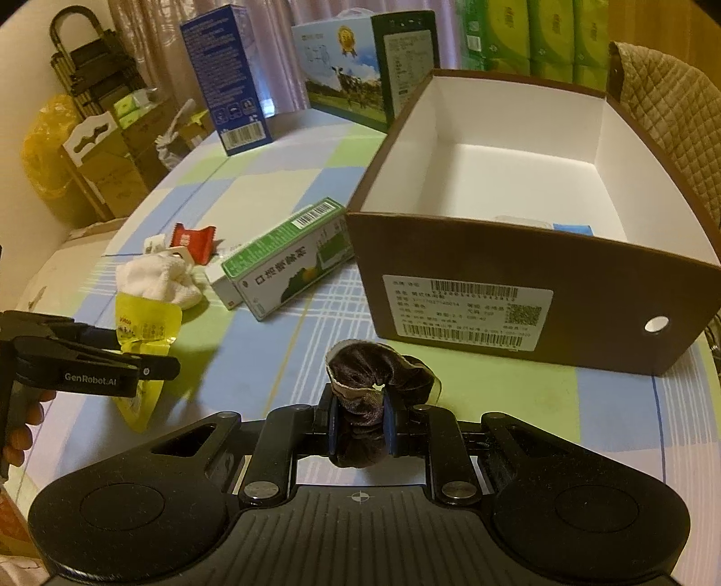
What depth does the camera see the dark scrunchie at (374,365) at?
5.5 in

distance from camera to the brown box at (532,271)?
6.3 in

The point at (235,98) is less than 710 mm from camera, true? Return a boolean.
true

